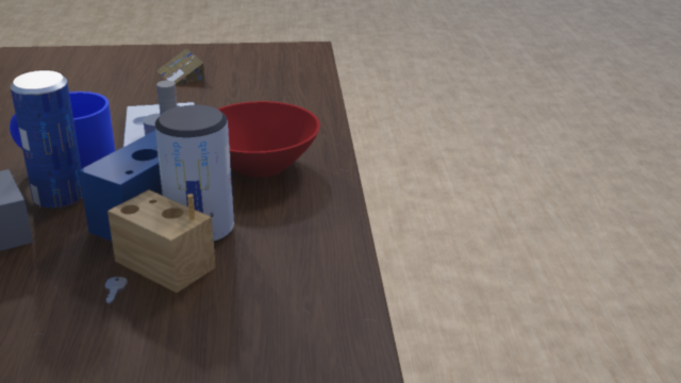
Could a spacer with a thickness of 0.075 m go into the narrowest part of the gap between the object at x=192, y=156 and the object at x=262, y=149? Nope.
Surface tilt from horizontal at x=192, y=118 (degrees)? 0°.
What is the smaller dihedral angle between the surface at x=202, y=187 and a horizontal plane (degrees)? 90°.
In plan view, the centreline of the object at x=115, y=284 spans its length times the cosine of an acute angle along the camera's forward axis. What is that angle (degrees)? 0°.
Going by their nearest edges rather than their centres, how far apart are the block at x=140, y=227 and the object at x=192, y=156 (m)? 0.006 m.
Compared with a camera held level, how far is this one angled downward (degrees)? 29°.
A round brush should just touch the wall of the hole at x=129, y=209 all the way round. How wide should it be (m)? 0.017 m.
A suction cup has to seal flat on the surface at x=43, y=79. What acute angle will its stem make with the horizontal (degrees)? 90°.
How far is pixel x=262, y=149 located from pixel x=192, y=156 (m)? 0.230 m.
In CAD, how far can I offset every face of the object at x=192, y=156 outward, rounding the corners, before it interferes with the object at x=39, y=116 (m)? 0.109 m.
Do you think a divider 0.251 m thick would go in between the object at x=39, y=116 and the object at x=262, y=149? Nope.
